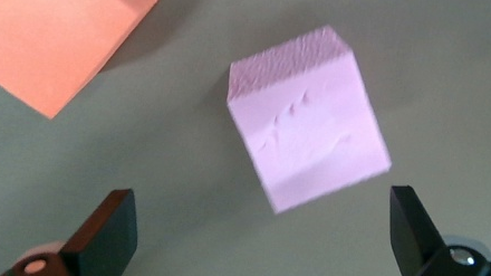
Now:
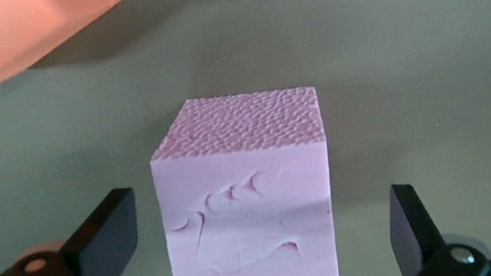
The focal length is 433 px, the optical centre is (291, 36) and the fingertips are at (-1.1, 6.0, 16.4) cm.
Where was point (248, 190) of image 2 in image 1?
[304, 105]
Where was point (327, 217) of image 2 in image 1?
[368, 110]
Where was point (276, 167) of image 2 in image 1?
[320, 81]
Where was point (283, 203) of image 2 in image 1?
[332, 108]
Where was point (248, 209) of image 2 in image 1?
[307, 120]
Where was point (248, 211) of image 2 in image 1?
[308, 121]
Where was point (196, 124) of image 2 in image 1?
[249, 73]
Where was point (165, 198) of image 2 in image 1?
[246, 127]
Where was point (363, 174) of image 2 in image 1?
[383, 88]
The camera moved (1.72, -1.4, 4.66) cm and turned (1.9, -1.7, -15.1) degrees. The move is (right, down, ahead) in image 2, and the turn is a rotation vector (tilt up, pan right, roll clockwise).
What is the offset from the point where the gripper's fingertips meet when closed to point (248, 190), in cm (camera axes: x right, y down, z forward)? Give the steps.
In image 1: (304, 105)
Lens distortion: small
Without the rotation = (304, 105) rotated by (-1.9, 1.7, 15.1) degrees = (296, 122)
Shift in y = 122 - 190 = -68 px
Pixels from centre = 122 - 36 = 86 px
Depth = (focal length * move down - pixels from centre * move ahead) / shift = (433 * (-1.4) - 86 * 4.66) / (-68) = (-606.2 - 400.76) / (-68) = -1006.96 / (-68) = 14.8 cm
Right of the camera = (x - centre x) * depth / focal length = (248 - 291) * 14.8 / 433 = -1.5 cm
Down from the camera = (y - centre y) * depth / focal length = (190 - 36) * 14.8 / 433 = 5.3 cm
From the fingertips = (right, down, depth) - fingertips = (-1.5, 5.3, 14.8) - (-1.1, 6.0, 16.4) = (-0.4, -0.7, -1.6) cm
If I closed now, would that point be between the fingertips? yes
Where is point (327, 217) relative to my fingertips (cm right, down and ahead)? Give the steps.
In image 1: (368, 110)
Lens distortion: small
Without the rotation = (368, 110) rotated by (-1.9, 1.7, 15.1) degrees = (358, 145)
Shift in y = 145 - 217 = -72 px
Pixels from centre = 145 - 36 = 109 px
Depth = (focal length * move down - pixels from centre * move ahead) / shift = (433 * (-1.4) - 109 * 4.66) / (-72) = (-606.2 - 507.94) / (-72) = -1114.14 / (-72) = 15.5 cm
Right of the camera = (x - centre x) * depth / focal length = (327 - 291) * 15.5 / 433 = 1.3 cm
Down from the camera = (y - centre y) * depth / focal length = (217 - 36) * 15.5 / 433 = 6.5 cm
From the fingertips = (right, down, depth) - fingertips = (1.3, 6.5, 15.5) - (-1.1, 6.0, 16.4) = (2.4, 0.5, -0.9) cm
If I closed now, would that point be between the fingertips? maybe
